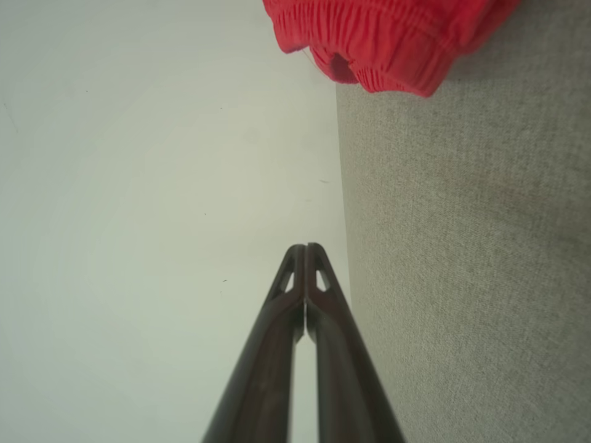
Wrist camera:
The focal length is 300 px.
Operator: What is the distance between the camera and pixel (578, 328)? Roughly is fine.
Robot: 10 centimeters
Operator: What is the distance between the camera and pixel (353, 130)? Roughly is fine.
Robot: 30 centimeters
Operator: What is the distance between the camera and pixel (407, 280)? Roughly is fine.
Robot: 22 centimeters
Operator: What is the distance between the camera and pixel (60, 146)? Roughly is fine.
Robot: 47 centimeters
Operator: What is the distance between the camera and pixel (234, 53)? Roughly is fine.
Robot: 47 centimeters
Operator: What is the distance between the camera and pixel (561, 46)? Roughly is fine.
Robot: 9 centimeters
